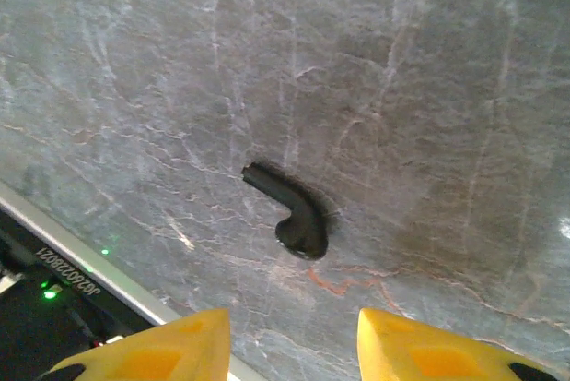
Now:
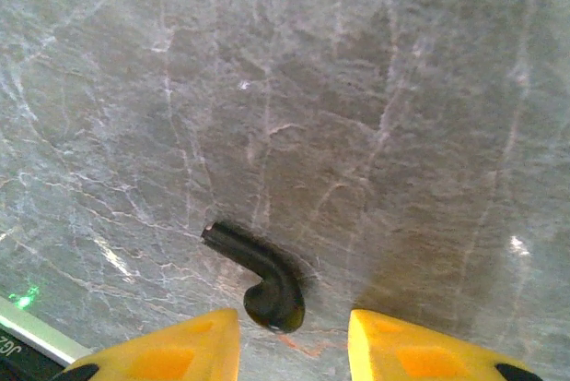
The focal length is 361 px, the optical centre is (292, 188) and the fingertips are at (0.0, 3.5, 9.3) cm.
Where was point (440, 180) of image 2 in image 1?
[443, 112]
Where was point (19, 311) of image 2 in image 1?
[99, 257]
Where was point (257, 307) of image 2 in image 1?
[286, 239]
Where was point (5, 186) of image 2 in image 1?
[91, 140]
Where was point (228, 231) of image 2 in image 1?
[264, 170]
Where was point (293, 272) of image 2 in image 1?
[319, 208]
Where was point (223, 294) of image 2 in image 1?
[260, 233]
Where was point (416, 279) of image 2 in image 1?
[427, 212]
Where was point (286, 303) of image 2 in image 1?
[312, 234]
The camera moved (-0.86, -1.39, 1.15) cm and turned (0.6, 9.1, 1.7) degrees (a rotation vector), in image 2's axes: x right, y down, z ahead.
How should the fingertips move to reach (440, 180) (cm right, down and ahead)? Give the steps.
Match in image 1: (443, 112)
Lens distortion: small
Without the rotation = (443, 112) rotated by (-0.6, -9.1, -1.7) degrees = (377, 116)
Disparity in y = 116 - 180 = -64 px
Pixels from centre = 116 - 188 = -72 px
Depth = (focal length * move down - pixels from centre * move ahead) / disparity = (361 * (-1.39) - (-72) * 1.15) / (-64) = (-501.79 - (-82.8)) / (-64) = -418.99 / (-64) = 6.5 cm
Right of the camera = (x - centre x) * depth / focal length = (440 - 292) * 6.5 / 361 = 2.7 cm
Down from the camera = (y - centre y) * depth / focal length = (180 - 188) * 6.5 / 361 = -0.1 cm
Offset = (right, down, depth) - fingertips = (2.7, -0.1, 6.5) - (0.0, 3.5, 9.3) = (2.7, -3.6, -2.8) cm
Would closing now pinch that exact spot? no
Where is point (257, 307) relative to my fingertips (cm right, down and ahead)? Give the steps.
Match in image 1: (286, 239)
Lens distortion: small
Without the rotation = (286, 239) rotated by (-0.6, -9.1, -1.7) degrees = (230, 245)
Disparity in y = 245 - 307 = -62 px
Pixels from centre = 245 - 188 = 57 px
Depth = (focal length * move down - pixels from centre * move ahead) / disparity = (361 * (-1.39) - 57 * 1.15) / (-62) = (-501.79 - 65.55) / (-62) = -567.34 / (-62) = 9.2 cm
Right of the camera = (x - centre x) * depth / focal length = (257 - 292) * 9.2 / 361 = -0.9 cm
Down from the camera = (y - centre y) * depth / focal length = (307 - 188) * 9.2 / 361 = 3.0 cm
Offset = (right, down, depth) - fingertips = (-0.9, 3.0, 9.2) - (0.0, 3.5, 9.3) = (-0.9, -0.5, -0.1) cm
Would closing now pinch that exact spot? yes
